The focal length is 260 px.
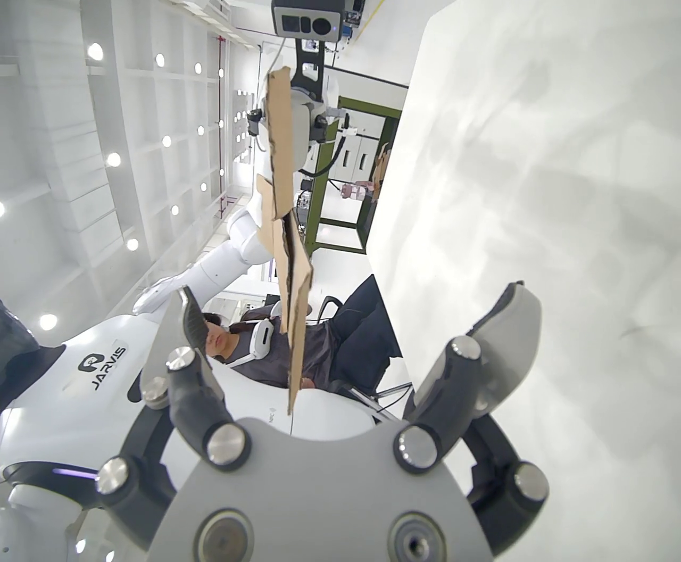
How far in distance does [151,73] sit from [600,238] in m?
6.702

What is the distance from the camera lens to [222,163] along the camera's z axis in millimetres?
7062

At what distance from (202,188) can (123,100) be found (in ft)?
8.930

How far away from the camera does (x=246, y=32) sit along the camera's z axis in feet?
19.062

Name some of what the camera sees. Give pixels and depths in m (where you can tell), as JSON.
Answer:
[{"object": "carton", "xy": [280, 158]}, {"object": "counter", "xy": [533, 158], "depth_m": 0.243}]

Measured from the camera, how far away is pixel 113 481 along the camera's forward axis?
0.054 m

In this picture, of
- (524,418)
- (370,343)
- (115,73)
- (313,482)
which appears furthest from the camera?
(115,73)

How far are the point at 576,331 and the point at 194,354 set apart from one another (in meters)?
0.265

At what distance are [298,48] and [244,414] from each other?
549 millimetres

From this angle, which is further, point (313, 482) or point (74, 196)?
point (74, 196)

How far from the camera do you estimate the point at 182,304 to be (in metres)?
0.101

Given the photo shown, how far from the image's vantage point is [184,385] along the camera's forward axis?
0.230 feet

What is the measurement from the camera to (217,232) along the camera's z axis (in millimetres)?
7153

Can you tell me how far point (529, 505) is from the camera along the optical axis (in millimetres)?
53

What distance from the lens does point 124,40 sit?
390.2 cm

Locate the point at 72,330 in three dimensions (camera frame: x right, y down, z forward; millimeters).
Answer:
(-4207, 1053, 3837)

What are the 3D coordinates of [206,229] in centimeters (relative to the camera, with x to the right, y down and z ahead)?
(-346.2, -102.2, 695.0)

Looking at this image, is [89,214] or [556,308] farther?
[89,214]
